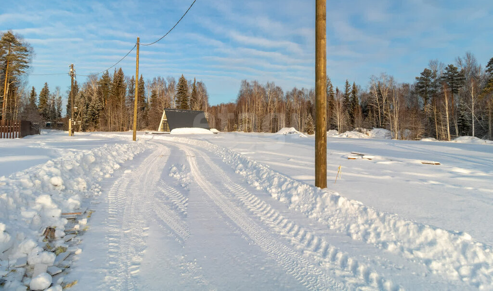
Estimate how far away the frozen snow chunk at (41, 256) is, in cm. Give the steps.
Edges: (27, 255), (55, 256)
True span ~ 33.5 cm
Span in pixels = sqrt((55 - 27)**2 + (256 - 255)**2) = 28 px
Focal length ~ 240 px
Depth = focal length * true span / span in pixels = 240 * 33.5 / 28 = 287.1 cm
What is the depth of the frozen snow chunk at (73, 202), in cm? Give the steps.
Edges: (64, 202), (81, 202)
True span ~ 34.0 cm
Span in pixels = 81 - 64 = 17 px
Depth = focal length * true span / span in pixels = 240 * 34.0 / 17 = 480.0 cm
